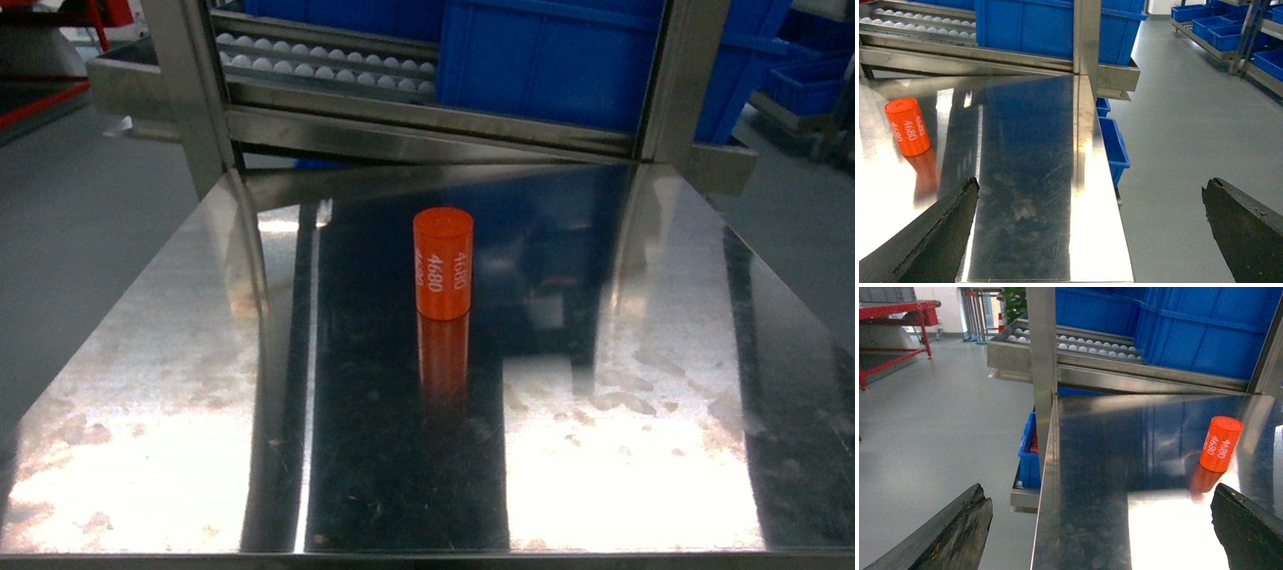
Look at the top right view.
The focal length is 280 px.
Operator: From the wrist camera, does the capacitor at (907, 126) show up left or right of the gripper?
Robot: left
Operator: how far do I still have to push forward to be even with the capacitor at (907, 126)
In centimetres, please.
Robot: 28.4
